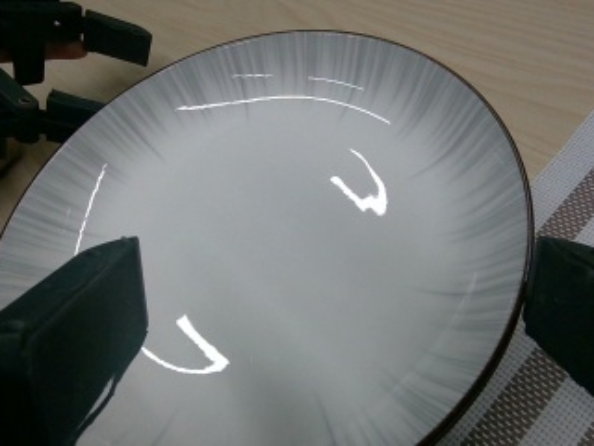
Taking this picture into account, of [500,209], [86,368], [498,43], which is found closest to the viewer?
[86,368]

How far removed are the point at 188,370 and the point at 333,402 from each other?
0.182 ft

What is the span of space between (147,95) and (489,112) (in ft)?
0.465

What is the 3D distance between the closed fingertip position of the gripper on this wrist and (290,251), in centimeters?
5.8

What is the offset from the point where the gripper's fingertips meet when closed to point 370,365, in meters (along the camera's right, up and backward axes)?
(0.015, -0.041, -0.023)

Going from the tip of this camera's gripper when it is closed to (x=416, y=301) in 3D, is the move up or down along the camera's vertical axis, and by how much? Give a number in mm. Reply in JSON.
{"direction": "down", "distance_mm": 21}

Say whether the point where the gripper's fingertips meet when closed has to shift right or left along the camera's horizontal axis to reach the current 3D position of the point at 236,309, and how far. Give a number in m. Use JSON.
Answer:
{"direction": "left", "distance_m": 0.033}

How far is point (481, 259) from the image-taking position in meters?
0.128

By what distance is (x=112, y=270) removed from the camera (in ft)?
0.237

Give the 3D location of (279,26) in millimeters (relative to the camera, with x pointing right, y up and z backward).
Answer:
(-12, 136, -279)

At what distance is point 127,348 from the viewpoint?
78 millimetres

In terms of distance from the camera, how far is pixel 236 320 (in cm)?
15.9

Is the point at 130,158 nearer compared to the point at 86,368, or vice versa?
the point at 86,368

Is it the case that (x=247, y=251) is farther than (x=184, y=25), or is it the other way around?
(x=184, y=25)

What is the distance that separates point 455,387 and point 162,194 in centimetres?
14.7

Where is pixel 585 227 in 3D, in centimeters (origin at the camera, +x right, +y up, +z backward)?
(11.0, -0.2, -15.3)

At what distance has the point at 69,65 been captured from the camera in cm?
31.3

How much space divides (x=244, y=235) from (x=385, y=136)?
7.4cm

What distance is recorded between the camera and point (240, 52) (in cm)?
18.3

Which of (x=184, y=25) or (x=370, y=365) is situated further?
(x=184, y=25)

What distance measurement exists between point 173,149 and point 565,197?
0.563 feet

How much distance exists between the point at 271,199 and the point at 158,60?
177 mm

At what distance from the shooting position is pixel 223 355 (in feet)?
0.498

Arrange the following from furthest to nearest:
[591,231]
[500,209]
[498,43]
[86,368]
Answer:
[498,43]
[591,231]
[500,209]
[86,368]

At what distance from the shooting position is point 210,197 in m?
0.188

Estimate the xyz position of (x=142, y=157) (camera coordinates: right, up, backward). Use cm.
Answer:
(-7.2, 3.1, -18.8)

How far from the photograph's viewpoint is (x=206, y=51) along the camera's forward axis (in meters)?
0.182
